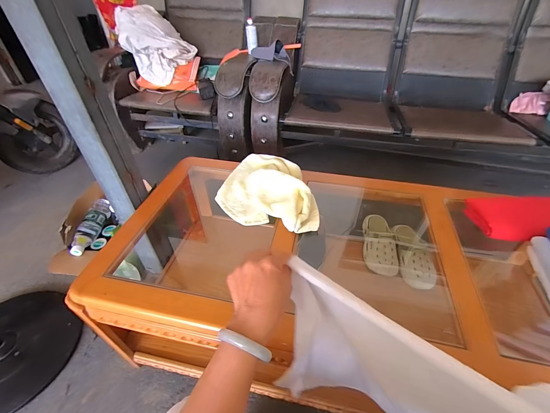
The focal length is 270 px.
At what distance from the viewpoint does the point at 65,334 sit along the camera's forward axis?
861 mm

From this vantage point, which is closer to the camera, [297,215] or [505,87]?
[297,215]

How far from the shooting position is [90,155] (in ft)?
2.271

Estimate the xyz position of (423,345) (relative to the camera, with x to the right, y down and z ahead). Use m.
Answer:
(0.153, 0.143, 0.271)

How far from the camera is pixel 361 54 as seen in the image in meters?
1.520

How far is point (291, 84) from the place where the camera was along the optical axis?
1.576 metres

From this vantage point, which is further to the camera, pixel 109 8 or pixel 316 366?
pixel 109 8

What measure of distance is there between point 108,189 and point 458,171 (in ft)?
5.238

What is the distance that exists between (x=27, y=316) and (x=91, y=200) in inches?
16.15

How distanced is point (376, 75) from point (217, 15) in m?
1.012

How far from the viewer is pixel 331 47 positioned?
5.014 ft

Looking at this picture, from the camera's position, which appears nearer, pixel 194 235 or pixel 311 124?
pixel 194 235

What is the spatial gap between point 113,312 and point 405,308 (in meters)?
0.840

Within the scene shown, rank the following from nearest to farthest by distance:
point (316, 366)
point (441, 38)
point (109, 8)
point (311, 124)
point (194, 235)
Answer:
1. point (316, 366)
2. point (194, 235)
3. point (311, 124)
4. point (441, 38)
5. point (109, 8)

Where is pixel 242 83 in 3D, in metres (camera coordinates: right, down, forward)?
(-0.143, -0.550, 1.200)

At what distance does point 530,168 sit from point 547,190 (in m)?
0.360

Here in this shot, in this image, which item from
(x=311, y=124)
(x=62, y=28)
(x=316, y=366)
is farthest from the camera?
(x=311, y=124)

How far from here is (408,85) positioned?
1489 mm

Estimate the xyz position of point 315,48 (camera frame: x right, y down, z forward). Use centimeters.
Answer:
(23.5, -91.4, 153.7)

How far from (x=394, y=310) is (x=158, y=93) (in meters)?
1.542

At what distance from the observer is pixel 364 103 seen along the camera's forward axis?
1413 millimetres

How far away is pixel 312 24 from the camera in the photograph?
151.8 cm

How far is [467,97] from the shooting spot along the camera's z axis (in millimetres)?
1459
